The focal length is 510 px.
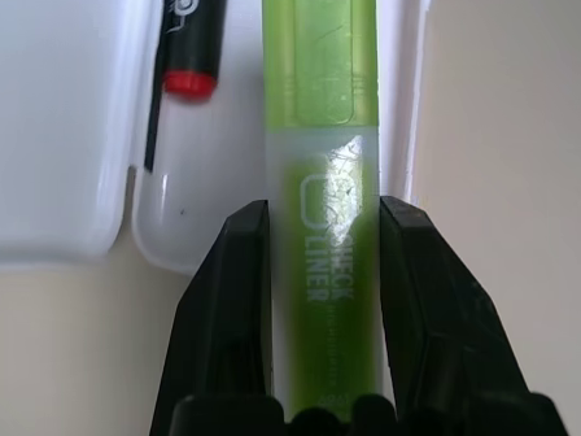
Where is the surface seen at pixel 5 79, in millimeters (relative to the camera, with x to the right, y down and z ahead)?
(-71, -34, 125)

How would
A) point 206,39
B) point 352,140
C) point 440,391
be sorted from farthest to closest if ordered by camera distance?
point 206,39 > point 352,140 > point 440,391

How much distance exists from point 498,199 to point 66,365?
15.3cm

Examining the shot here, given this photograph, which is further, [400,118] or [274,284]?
[400,118]

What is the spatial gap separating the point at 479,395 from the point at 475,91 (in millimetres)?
132

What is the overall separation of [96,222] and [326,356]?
86 mm

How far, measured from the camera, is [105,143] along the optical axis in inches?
6.17

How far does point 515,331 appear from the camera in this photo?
0.549ft

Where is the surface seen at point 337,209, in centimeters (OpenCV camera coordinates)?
(1.0, -0.2, 10.8)

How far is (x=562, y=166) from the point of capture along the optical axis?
6.72 inches

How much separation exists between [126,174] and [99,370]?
6.5 centimetres

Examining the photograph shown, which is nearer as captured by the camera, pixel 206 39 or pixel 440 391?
pixel 440 391

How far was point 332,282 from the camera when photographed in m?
0.108

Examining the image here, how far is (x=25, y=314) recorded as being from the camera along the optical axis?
17.1cm

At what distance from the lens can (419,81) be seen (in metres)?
0.174

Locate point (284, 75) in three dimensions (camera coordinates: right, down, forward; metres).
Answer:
(-0.001, -0.030, 0.107)

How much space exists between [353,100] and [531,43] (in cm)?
10.3

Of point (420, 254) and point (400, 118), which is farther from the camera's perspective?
point (400, 118)

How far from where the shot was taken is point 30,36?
0.423 feet

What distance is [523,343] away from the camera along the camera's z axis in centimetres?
16.7

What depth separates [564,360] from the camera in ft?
0.546

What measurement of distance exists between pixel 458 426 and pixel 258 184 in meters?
0.117

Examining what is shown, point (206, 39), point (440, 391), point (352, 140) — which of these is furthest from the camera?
point (206, 39)
